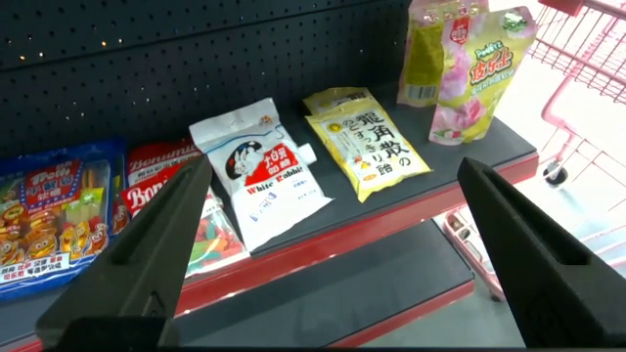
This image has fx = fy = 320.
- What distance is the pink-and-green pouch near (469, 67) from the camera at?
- Around 464 millimetres
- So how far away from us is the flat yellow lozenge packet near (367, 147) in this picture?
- Around 504 millimetres
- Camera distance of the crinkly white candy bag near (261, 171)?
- Around 456 millimetres
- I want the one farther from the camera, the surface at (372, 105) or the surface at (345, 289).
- The surface at (345, 289)
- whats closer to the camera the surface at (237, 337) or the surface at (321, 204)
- The surface at (321, 204)
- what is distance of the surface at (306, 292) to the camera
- Around 772 millimetres
